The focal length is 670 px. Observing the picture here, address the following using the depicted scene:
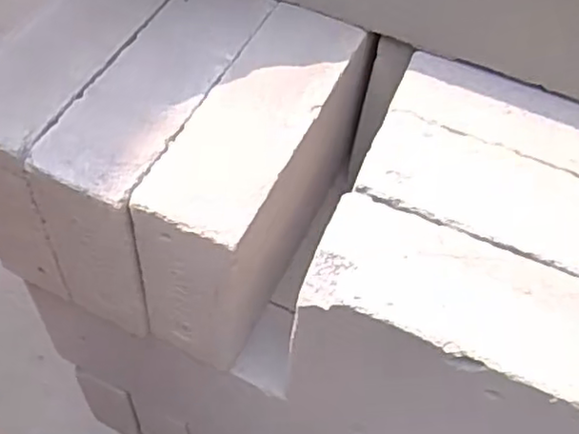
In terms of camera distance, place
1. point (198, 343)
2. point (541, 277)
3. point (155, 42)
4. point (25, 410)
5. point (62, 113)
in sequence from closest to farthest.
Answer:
point (541, 277)
point (62, 113)
point (155, 42)
point (198, 343)
point (25, 410)

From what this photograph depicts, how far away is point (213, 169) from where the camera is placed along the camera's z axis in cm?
41.8

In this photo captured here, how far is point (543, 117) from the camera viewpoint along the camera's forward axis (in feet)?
1.52

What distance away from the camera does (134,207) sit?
1.323 feet

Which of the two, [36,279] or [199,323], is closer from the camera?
[199,323]

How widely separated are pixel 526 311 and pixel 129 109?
0.28m

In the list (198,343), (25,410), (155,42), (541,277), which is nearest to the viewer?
(541,277)

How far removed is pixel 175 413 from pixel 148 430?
143 mm

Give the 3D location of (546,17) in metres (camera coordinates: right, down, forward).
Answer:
(0.166, -0.129, 0.437)

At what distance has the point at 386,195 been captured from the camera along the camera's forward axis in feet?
1.39

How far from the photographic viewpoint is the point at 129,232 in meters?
0.43

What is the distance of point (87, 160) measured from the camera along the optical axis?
0.42 meters

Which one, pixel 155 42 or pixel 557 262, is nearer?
pixel 557 262

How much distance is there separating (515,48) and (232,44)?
0.20 metres

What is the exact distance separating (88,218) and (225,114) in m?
0.11

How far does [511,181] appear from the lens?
0.43 metres

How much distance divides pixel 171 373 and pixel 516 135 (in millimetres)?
354

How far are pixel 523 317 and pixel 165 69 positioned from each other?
284 millimetres

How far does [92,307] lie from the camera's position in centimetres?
55.7

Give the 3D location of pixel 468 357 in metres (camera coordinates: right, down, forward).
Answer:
(0.095, 0.075, 0.369)

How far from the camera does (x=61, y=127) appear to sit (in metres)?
0.43

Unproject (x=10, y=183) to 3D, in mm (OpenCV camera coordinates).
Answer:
(-189, -23, 446)

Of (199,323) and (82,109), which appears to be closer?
(82,109)
